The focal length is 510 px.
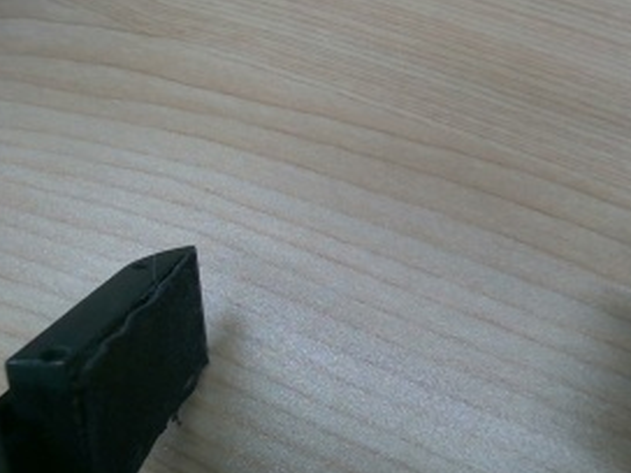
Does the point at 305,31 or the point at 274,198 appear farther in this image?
the point at 305,31

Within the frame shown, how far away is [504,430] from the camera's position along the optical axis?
0.293 feet

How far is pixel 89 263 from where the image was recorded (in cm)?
11.6

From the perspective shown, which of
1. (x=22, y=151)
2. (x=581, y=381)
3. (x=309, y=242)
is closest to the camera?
(x=581, y=381)

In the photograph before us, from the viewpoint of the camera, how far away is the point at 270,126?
12.8cm

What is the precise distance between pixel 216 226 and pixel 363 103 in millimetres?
48

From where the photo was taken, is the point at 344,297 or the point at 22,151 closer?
the point at 344,297

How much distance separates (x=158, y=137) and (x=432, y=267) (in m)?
0.07

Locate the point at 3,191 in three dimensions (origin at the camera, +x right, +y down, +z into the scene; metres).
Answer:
(-0.072, -0.011, 0.127)

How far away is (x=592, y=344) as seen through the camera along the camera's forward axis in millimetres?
94

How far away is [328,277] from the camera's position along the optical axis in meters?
0.11

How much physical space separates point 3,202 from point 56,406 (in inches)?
3.30

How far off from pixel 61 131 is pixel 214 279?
6.0 cm

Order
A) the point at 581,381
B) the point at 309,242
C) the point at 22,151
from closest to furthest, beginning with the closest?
the point at 581,381
the point at 309,242
the point at 22,151

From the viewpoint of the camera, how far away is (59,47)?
148 mm

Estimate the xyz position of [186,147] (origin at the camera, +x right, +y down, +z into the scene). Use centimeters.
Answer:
(-3.1, -2.2, 12.7)

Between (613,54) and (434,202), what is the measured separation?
68 mm

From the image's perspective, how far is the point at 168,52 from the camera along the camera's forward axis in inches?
5.63

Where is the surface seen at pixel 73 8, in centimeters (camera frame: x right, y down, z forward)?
(-7.0, -6.7, 15.6)

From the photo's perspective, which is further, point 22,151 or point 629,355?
point 22,151

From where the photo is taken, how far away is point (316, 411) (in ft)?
0.31

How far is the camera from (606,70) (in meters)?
0.12
